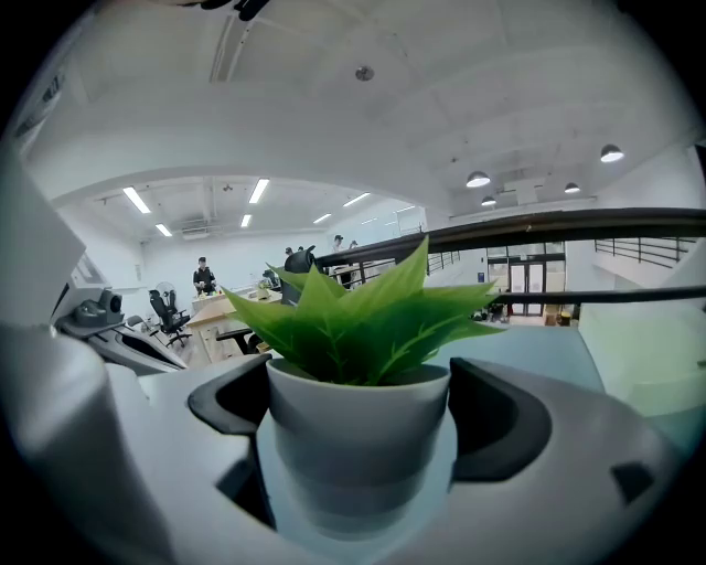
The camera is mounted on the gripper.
1. How far into the scene is the surface at <222, 240>, counting from the camera? Tell me briefly.
In camera coordinates, the surface at <222, 240> has a depth of 5.08 metres.
2. What is the distance between the camera and the surface at <235, 269>? Tell me briefly.
The camera sees the surface at <235, 269> at a depth of 5.54 metres.
3. what's the real distance the surface at <235, 269> to the surface at <468, 180>
Tell me briefly.
Going straight from the surface at <235, 269> to the surface at <468, 180> covers 7.70 metres.
